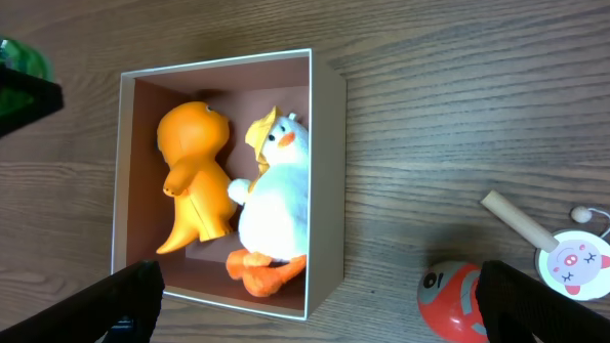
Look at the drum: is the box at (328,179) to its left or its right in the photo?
left

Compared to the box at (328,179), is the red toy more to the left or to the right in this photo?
right

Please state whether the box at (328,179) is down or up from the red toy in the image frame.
up

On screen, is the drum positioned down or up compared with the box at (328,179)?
down

